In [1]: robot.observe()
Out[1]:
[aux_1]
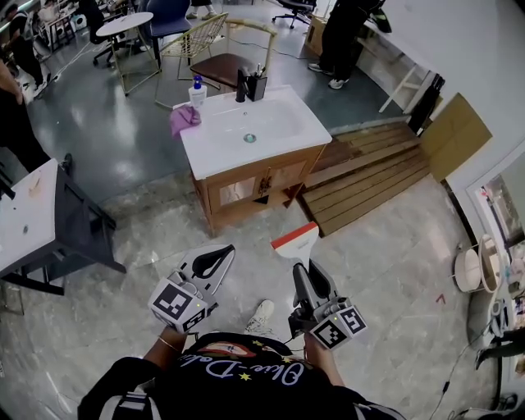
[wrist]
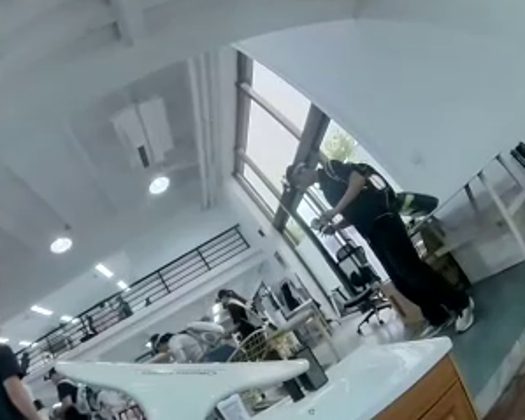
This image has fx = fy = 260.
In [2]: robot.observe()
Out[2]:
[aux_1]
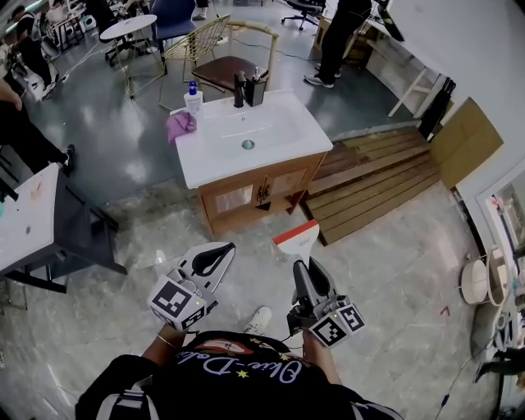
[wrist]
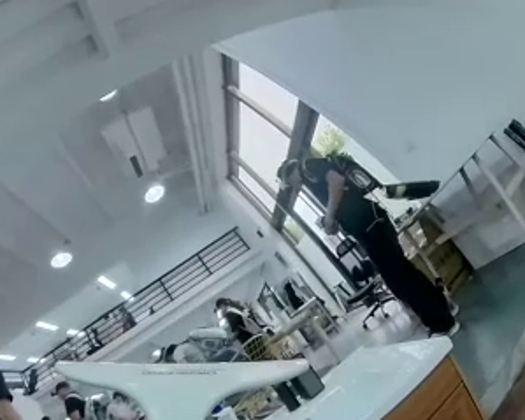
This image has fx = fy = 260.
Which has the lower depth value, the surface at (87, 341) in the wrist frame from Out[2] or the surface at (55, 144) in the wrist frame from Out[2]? surface at (55, 144) in the wrist frame from Out[2]
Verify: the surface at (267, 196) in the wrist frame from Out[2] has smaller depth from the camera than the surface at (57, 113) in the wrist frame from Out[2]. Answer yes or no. No
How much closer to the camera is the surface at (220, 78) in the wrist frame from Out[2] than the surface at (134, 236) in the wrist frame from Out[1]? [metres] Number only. 1.81
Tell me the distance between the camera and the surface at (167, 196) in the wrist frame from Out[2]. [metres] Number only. 6.62
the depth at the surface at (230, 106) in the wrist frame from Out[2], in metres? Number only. 5.20
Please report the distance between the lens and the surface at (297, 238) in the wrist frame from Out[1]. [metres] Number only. 5.85
